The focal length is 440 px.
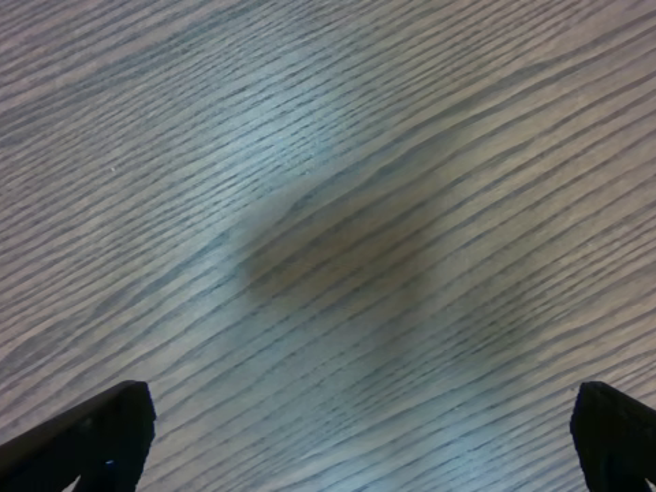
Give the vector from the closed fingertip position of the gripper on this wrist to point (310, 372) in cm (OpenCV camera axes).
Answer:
(-1.4, 2.8, 12.6)

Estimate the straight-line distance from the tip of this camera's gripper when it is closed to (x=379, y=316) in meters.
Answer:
0.12

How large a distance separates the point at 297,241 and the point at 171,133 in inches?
2.95

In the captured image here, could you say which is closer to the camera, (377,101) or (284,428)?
(377,101)

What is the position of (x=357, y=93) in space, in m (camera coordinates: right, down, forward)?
(0.014, -0.070, 0.202)

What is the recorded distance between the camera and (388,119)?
204mm

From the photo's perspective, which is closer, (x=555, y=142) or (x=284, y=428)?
(x=555, y=142)

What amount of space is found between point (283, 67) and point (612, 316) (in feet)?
0.67

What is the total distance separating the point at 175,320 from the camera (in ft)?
0.71

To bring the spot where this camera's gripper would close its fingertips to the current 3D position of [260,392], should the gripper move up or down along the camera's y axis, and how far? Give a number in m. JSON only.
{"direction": "down", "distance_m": 0.038}

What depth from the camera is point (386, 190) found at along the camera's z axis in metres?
0.21

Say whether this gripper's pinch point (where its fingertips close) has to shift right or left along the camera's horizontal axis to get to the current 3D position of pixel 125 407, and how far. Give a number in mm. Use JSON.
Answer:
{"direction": "left", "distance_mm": 45}

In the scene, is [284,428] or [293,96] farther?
[284,428]

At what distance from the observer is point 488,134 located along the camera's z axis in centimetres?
20.4

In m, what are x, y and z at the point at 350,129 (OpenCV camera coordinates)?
(0.011, -0.054, 0.204)

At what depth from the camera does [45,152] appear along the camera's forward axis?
0.21 m

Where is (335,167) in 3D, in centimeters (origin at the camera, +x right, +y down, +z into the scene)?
(0.4, -3.7, 20.7)

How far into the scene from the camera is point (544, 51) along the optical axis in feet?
0.65

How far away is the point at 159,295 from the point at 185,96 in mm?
93

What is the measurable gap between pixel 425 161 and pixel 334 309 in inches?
3.27

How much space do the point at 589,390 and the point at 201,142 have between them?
0.589 ft

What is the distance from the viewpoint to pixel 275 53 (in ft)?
0.66

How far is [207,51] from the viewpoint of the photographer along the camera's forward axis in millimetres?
200

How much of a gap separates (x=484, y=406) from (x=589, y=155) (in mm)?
136

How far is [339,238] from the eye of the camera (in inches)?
8.32
